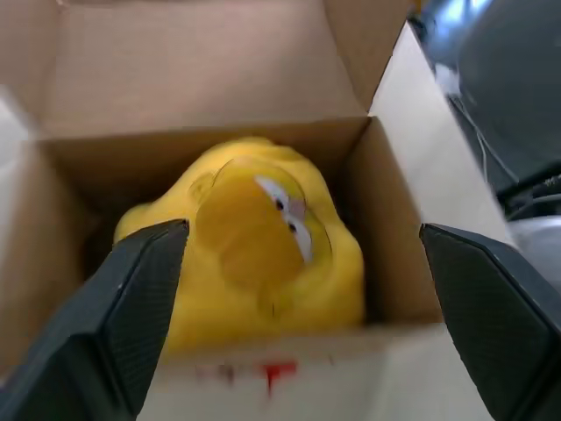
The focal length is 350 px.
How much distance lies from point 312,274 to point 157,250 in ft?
0.28

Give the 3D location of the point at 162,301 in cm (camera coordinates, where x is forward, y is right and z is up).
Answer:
(7.9, -2.7, -2.0)

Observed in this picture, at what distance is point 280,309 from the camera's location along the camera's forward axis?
14.3 cm

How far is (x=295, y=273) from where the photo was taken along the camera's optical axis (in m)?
0.15

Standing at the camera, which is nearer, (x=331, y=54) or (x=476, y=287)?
(x=476, y=287)

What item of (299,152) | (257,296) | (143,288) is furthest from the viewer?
(299,152)

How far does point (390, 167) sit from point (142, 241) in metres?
0.14

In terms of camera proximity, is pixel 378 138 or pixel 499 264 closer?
pixel 499 264

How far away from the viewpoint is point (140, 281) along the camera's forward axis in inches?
2.62

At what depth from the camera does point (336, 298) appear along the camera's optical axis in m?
0.15

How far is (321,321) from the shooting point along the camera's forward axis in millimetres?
146

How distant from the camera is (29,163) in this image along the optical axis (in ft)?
0.49

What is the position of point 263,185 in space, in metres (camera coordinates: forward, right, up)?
(0.157, -0.008, 0.012)

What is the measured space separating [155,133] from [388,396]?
0.553 feet

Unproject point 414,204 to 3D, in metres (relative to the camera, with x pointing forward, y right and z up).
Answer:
(0.162, 0.063, 0.003)

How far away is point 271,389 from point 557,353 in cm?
12.7

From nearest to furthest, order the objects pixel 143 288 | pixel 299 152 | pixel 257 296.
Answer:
pixel 143 288 < pixel 257 296 < pixel 299 152

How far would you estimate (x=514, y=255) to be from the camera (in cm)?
7.1

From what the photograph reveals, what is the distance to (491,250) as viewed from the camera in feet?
0.24

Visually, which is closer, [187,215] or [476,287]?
[476,287]

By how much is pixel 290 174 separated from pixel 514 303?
0.12 meters

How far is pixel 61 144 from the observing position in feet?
0.52

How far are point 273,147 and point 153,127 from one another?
0.06 meters
